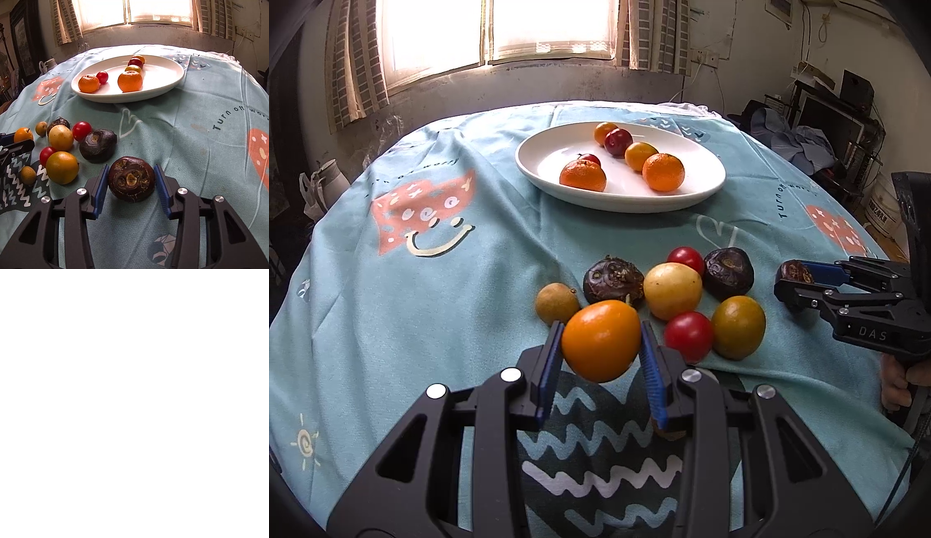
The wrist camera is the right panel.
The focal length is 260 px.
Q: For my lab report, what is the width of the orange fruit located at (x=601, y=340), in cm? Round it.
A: 4 centimetres
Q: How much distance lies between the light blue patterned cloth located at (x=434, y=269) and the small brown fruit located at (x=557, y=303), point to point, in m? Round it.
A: 0.11 metres
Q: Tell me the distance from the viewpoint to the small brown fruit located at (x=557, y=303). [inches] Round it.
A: 6 inches
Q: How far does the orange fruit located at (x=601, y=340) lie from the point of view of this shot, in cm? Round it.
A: 10 centimetres
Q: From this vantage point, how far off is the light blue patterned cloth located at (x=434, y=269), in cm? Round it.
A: 18 centimetres
